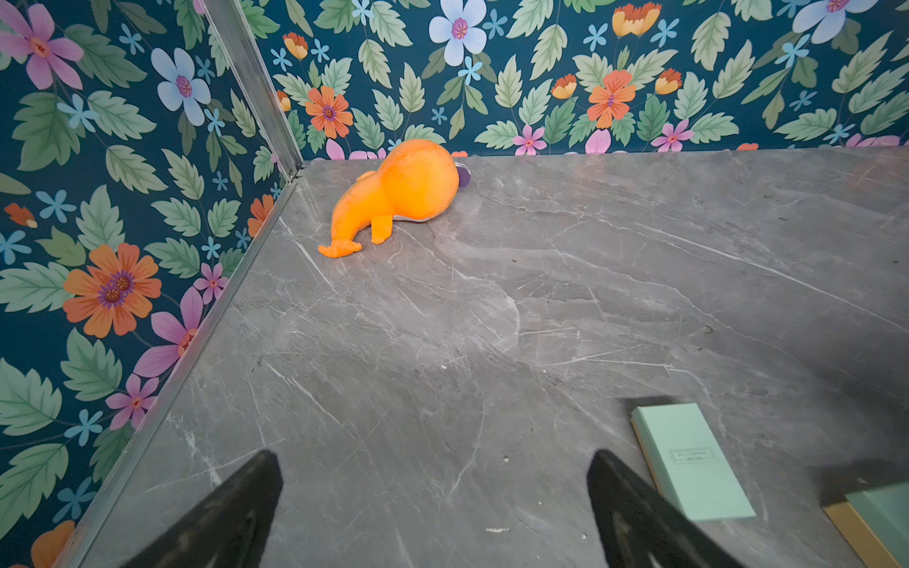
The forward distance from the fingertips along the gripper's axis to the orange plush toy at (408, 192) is 38.2 centimetres.
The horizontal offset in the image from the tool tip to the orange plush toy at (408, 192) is 4.2 centimetres left.
